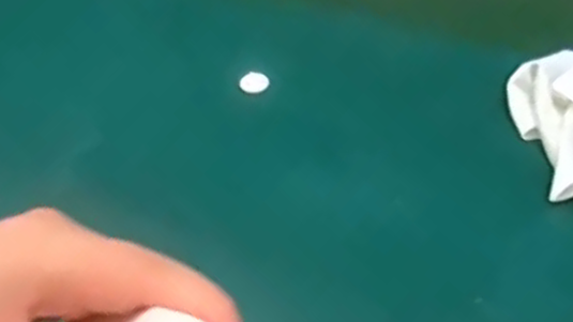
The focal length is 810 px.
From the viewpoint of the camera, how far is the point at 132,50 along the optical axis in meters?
0.61

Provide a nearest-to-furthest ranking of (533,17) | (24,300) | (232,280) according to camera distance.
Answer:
(24,300) → (232,280) → (533,17)

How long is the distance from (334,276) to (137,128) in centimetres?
17.7

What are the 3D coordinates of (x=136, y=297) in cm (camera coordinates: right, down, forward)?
(-4.8, 4.4, 26.3)

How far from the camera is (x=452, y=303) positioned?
450 millimetres

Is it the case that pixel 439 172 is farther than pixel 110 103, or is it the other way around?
pixel 110 103

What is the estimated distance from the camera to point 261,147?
21.35 inches

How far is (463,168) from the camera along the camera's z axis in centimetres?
50.9

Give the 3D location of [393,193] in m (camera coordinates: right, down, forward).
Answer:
(0.067, 0.020, 0.503)

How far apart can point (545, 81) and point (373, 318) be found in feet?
0.66

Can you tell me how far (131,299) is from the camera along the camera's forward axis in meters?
0.26

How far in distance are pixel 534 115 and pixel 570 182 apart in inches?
2.50

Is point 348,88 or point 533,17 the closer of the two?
point 348,88

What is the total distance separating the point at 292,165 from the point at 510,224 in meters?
0.14

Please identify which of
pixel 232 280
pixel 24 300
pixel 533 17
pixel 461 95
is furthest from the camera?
pixel 533 17

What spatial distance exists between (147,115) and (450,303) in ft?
0.81

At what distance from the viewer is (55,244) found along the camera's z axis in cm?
26.9

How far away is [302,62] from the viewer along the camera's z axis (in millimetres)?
597

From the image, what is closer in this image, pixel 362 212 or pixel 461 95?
pixel 362 212

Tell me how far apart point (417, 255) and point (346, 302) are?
0.05 metres

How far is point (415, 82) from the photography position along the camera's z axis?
1.863 ft

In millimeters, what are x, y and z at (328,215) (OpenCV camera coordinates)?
(26, 34, 500)

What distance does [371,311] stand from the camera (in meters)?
0.46
